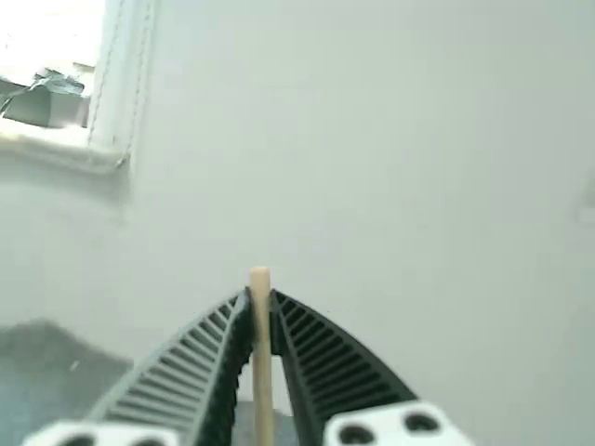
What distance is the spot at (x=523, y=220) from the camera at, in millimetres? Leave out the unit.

461

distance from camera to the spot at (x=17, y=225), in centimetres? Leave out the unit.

67.5

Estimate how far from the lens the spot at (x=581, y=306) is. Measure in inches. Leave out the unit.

18.2

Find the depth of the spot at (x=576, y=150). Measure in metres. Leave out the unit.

0.432

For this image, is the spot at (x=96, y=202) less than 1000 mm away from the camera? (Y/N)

Y

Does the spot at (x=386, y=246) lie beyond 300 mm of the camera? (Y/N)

Y

